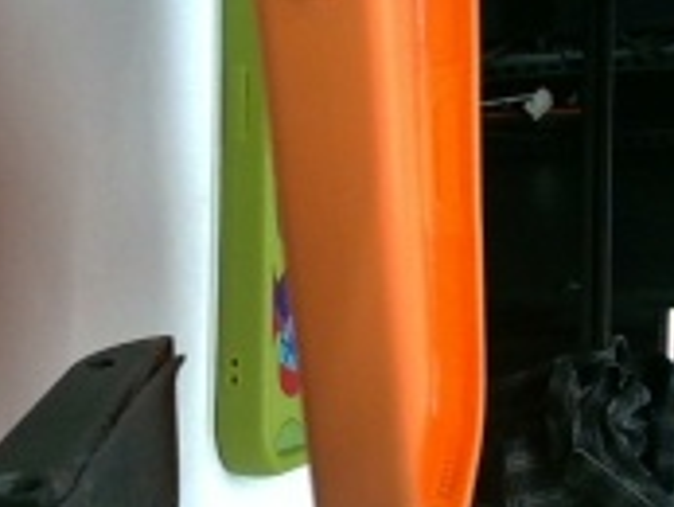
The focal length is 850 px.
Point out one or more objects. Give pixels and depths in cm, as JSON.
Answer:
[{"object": "case", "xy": [379, 255], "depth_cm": 7.7}]

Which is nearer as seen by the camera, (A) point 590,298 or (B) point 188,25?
(B) point 188,25

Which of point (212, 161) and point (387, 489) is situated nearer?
point (387, 489)

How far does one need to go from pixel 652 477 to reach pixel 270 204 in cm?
91.0

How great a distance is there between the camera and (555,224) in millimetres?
1470

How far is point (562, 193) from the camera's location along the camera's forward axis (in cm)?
149.2

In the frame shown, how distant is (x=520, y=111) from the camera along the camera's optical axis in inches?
62.68

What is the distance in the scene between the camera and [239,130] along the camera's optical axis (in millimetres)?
219

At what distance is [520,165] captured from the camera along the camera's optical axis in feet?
5.147

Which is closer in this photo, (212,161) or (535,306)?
(212,161)

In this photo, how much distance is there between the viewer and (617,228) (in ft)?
4.639

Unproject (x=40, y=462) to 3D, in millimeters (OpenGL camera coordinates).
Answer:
(-24, -17, -67)

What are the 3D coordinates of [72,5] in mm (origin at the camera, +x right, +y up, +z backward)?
(-49, 46, -164)

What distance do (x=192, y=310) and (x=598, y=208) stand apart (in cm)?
93.7

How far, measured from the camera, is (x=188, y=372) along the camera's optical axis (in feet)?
0.665

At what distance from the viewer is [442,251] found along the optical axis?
14.9cm

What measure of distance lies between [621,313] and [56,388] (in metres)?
1.347

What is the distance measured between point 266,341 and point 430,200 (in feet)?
0.277
